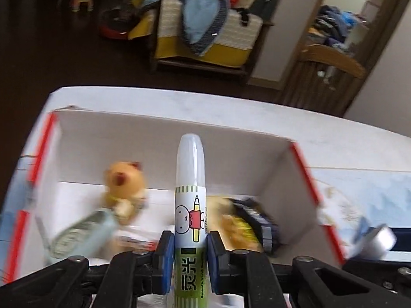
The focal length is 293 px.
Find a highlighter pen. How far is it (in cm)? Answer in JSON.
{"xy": [190, 205], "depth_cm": 15.4}
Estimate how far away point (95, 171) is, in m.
0.34
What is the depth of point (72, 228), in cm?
27.5
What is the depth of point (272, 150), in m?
0.35
